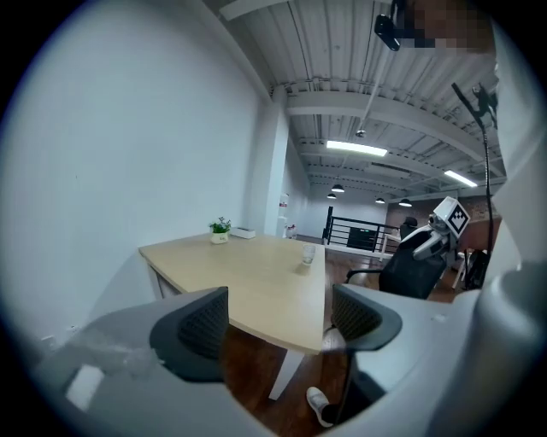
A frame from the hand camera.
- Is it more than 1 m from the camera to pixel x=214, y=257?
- No
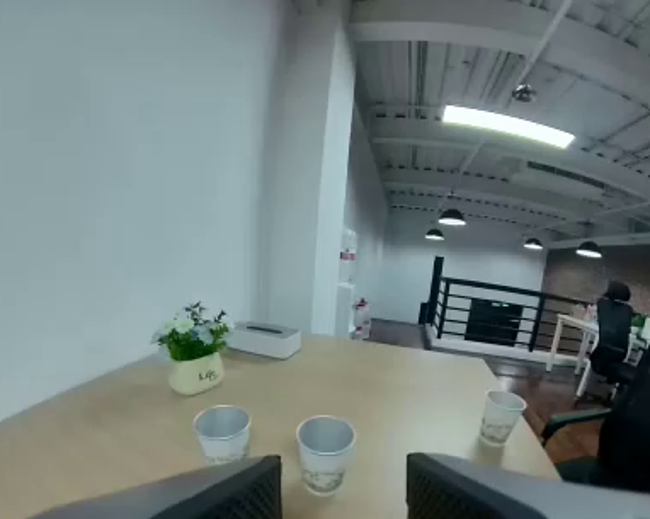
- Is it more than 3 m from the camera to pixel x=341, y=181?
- No
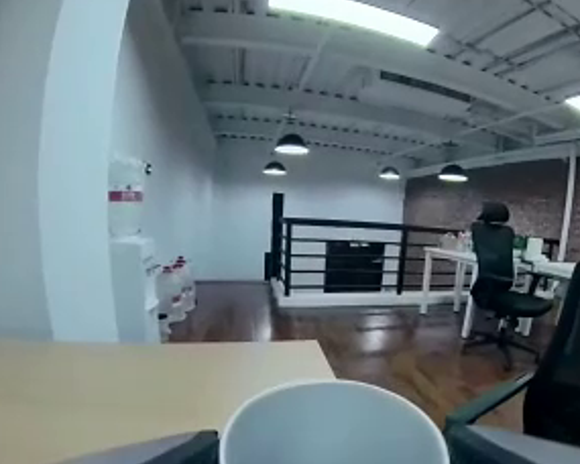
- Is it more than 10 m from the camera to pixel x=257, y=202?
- No
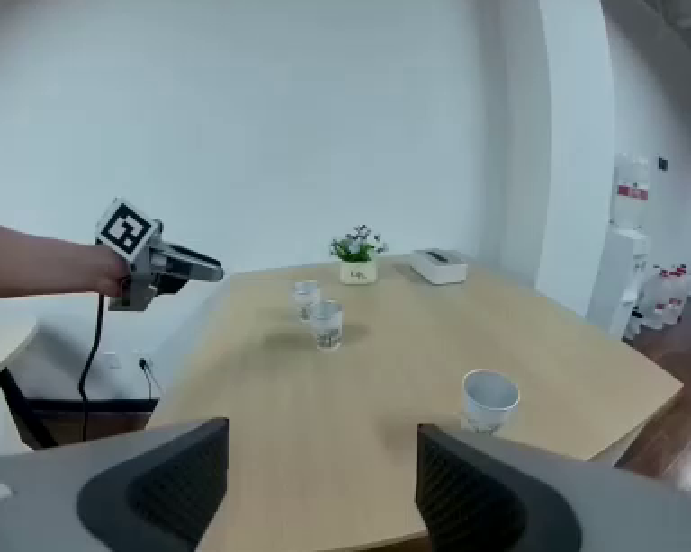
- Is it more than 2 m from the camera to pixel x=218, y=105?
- No
